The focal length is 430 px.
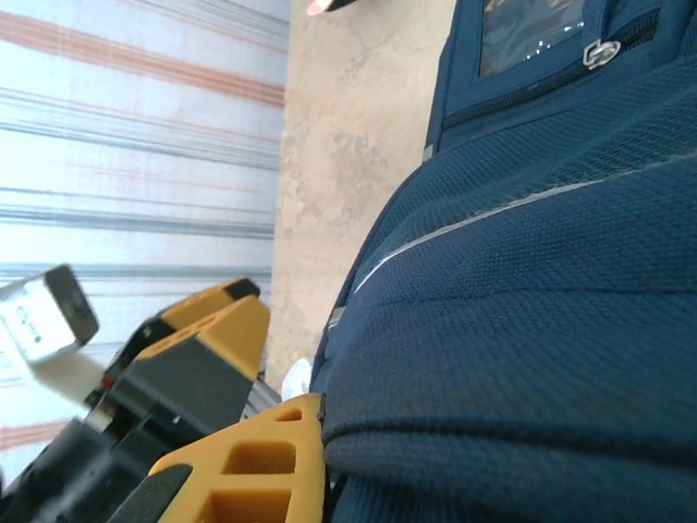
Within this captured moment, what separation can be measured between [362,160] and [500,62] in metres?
0.236

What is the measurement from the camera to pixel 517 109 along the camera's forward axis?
0.792 feet

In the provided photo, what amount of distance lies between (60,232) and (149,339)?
420 millimetres

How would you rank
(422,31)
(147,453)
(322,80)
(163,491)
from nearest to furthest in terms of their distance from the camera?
(163,491)
(147,453)
(422,31)
(322,80)

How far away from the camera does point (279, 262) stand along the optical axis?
65.6 centimetres

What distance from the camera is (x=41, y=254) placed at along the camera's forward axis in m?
0.561

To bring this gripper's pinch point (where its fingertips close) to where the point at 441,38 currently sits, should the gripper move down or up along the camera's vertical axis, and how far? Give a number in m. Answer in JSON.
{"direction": "up", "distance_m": 0.236}

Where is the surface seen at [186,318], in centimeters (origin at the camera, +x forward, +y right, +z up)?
(26.7, -10.3, -3.7)

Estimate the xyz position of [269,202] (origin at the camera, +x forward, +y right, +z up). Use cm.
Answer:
(72.7, -13.8, 10.0)

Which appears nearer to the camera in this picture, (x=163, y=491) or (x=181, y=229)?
(x=163, y=491)

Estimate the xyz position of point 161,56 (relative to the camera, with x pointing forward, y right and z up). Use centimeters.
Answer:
(60.7, -27.2, 29.4)

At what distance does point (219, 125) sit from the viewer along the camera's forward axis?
0.663 m

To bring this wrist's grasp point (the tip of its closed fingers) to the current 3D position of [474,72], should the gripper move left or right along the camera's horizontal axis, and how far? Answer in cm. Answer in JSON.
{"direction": "right", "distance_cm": 7.8}

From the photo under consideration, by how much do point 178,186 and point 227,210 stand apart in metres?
0.083

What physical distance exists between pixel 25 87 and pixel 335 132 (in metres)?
0.393

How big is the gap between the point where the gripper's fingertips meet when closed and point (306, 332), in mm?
492

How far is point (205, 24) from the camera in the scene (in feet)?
2.075

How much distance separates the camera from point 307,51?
1.958 ft

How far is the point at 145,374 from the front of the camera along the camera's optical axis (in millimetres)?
182

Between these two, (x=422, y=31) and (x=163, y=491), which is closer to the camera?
(x=163, y=491)

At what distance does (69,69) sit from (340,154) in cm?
37.6

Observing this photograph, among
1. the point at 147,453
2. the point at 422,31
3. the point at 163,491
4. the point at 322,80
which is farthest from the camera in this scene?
the point at 322,80

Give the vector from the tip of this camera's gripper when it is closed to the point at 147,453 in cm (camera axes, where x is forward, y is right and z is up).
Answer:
(9.7, -9.3, -5.2)

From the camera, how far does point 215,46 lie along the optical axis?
2.114 feet

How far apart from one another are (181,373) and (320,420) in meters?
0.130

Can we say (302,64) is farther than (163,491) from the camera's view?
Yes

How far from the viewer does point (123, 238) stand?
612 millimetres
